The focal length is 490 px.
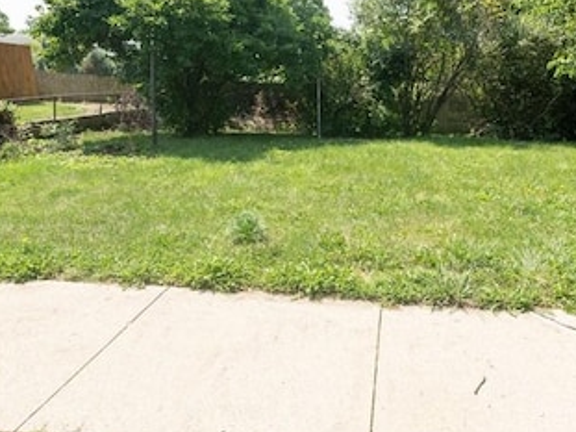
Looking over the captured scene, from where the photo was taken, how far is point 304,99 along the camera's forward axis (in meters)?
11.8

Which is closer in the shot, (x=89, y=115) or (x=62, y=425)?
(x=62, y=425)

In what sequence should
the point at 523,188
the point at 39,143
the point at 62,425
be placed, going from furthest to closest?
the point at 39,143, the point at 523,188, the point at 62,425

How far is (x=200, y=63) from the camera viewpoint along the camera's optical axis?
10976 mm

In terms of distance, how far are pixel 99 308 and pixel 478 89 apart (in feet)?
35.3

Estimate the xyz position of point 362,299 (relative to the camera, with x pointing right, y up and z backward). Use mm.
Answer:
(514, -553, -3244)

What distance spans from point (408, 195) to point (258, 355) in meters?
3.43

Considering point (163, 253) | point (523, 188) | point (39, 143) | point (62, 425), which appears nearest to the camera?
point (62, 425)

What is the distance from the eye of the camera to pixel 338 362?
2590mm

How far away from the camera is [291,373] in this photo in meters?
2.53

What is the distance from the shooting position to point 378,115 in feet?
37.6

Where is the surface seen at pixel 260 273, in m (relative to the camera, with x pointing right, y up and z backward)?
(-0.18, -0.41, -3.63)

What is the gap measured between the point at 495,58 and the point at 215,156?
23.0 ft

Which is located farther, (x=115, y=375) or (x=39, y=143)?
(x=39, y=143)

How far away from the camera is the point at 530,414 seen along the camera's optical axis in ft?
6.86

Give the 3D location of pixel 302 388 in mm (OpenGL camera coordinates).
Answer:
(89, -832, -2409)

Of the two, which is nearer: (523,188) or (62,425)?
(62,425)

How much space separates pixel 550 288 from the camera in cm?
315

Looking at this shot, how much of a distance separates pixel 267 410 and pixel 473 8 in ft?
35.2

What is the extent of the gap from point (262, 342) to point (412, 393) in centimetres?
92

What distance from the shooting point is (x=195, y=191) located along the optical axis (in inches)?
236

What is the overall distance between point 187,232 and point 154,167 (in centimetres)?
344

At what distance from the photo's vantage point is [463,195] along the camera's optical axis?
555 centimetres
